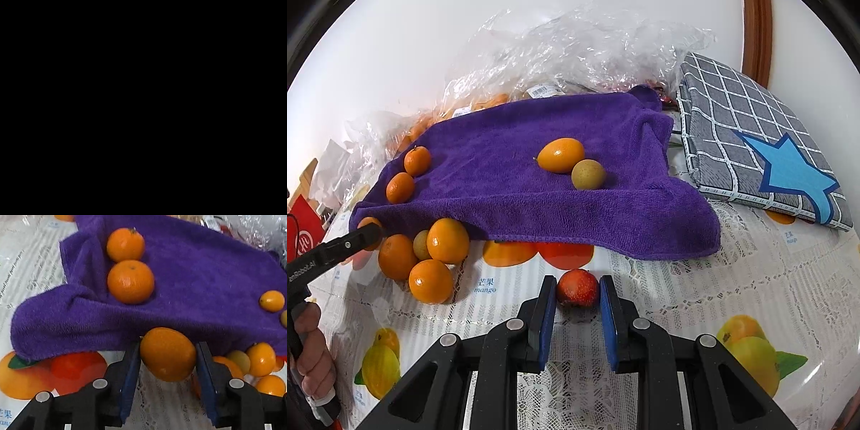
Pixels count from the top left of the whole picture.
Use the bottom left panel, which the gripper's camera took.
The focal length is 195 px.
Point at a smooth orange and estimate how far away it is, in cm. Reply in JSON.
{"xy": [167, 353], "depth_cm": 10.2}
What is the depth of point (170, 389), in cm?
13.6
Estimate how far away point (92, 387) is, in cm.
7.2
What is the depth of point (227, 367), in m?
0.088
